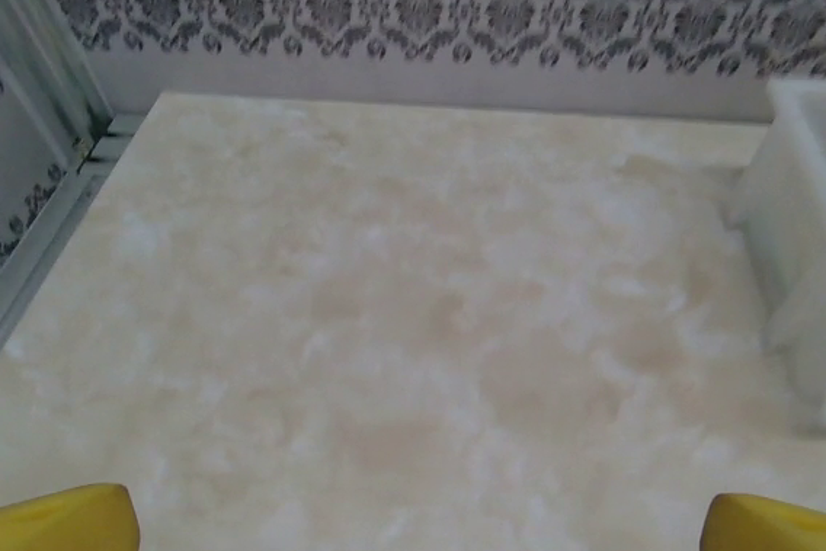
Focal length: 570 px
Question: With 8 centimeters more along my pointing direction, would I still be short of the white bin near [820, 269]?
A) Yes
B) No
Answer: A) Yes

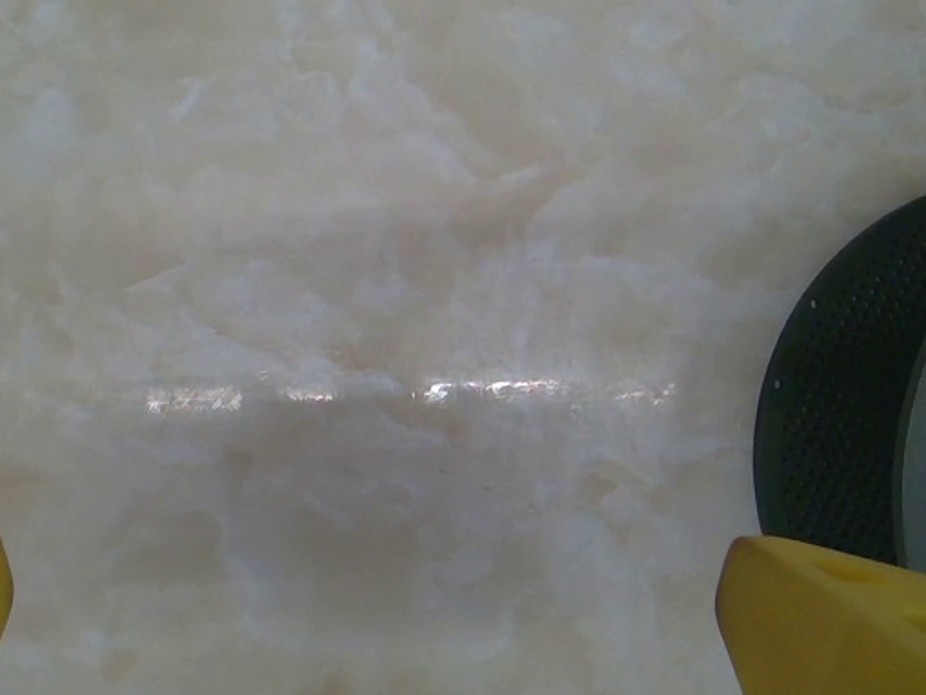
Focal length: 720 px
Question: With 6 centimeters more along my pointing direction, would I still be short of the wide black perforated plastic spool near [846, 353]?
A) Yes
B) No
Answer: A) Yes

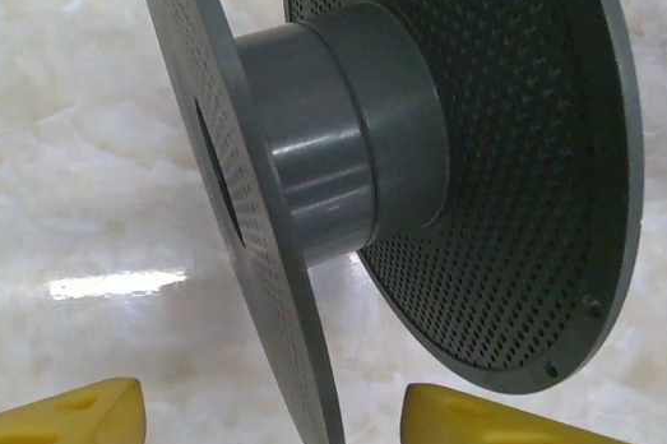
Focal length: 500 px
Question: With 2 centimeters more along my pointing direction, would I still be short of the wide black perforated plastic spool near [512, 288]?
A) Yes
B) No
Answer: A) Yes

